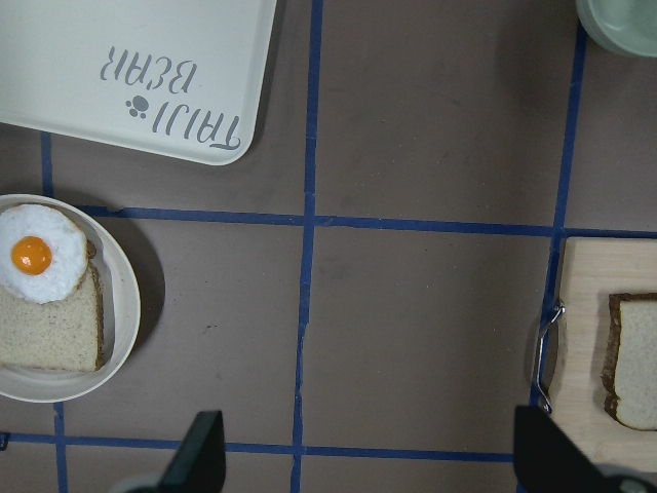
[request] Lateral offset, tool tip to the plate @ (24, 384) (millimetres)?
[reply] 310 millimetres left
[request] Is the bread @ (630, 362) left or right of the robot hand?
[reply] Right
[request] How far off is the bread @ (630, 362) from whoever took this picture (millimetres)?
[reply] 446 millimetres
[request] The plate @ (24, 384) — how far ahead of the fingertips along the approach axis (millimetres)?
[reply] 289 millimetres
